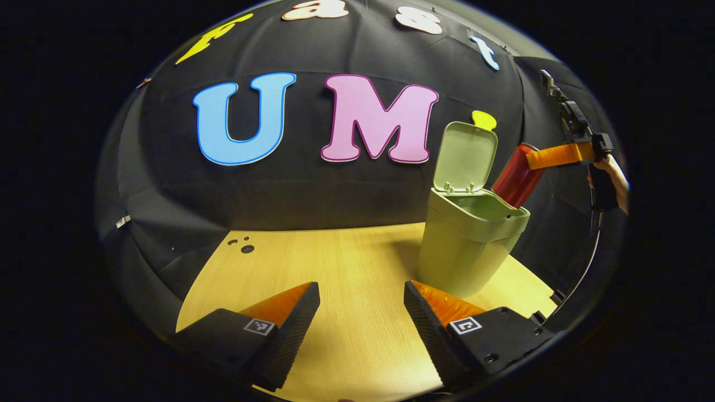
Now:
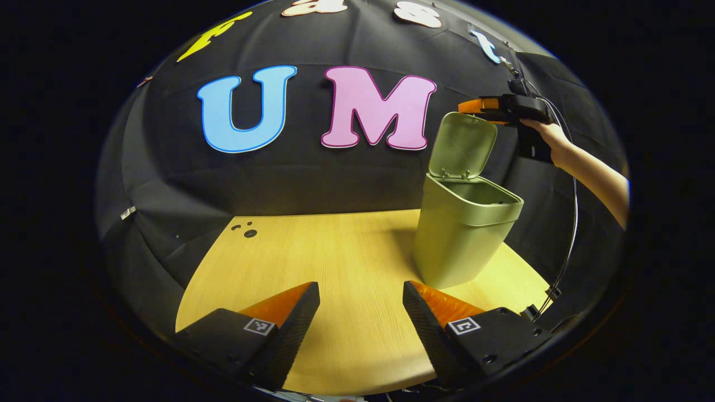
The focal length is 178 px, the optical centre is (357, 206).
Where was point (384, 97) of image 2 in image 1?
[386, 107]
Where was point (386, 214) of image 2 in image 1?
[388, 229]
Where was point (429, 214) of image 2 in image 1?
[434, 228]
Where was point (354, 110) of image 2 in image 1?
[355, 122]
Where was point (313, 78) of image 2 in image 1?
[312, 86]
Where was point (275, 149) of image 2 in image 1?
[272, 162]
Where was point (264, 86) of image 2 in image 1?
[262, 94]
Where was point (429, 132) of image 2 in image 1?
[431, 144]
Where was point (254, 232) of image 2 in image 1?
[252, 247]
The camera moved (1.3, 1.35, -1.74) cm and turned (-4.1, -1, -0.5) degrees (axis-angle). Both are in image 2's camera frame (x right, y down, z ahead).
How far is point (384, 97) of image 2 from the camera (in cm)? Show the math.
In image 1: (386, 107)
Lens distortion: too large to triangulate
Depth ≈ 42.7 cm
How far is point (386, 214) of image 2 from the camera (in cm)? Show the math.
In image 1: (388, 229)
Lens distortion: small
Without the rotation = (388, 229) rotated by (4.1, 1, 0.5) degrees = (391, 216)
Parallax in x = 391 - 386 = 5 px, too small to triangulate
Depth ≈ 73.7 cm
